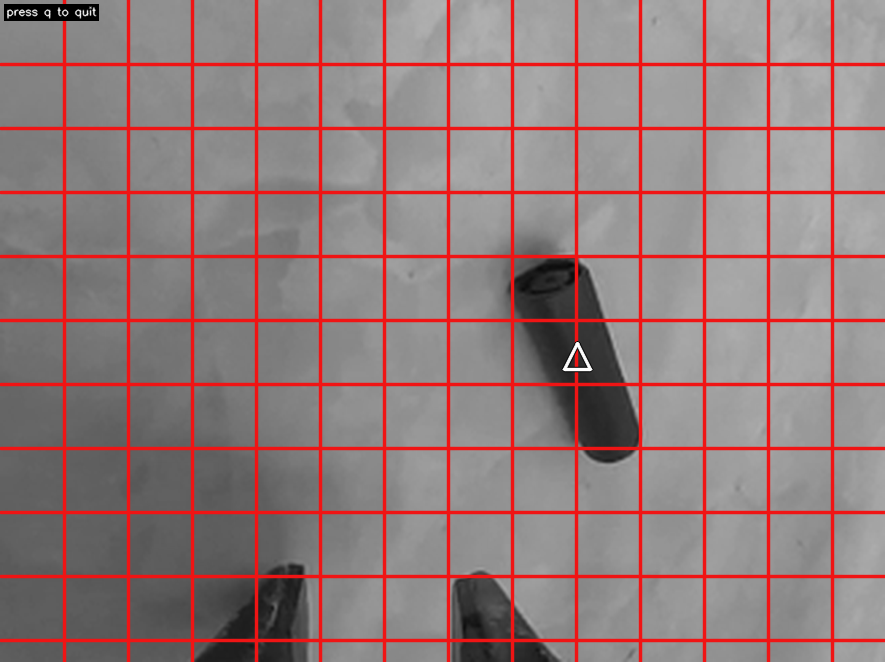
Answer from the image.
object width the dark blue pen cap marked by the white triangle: 0.5 inches
